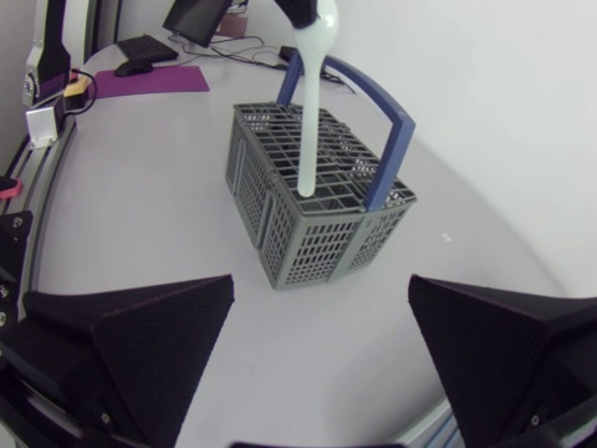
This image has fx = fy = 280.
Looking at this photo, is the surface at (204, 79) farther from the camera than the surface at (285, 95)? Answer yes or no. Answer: Yes.
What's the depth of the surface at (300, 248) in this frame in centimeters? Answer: Roughly 25.1 cm.
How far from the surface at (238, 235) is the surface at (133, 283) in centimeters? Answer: 14.2 cm or so.
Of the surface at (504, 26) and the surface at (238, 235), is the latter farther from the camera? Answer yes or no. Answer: No.
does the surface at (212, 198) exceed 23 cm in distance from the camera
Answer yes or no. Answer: Yes.
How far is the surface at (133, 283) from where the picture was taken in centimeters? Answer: About 26.2 cm from the camera.
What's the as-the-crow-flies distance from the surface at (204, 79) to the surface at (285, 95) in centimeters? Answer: About 51.4 cm, straight-line.
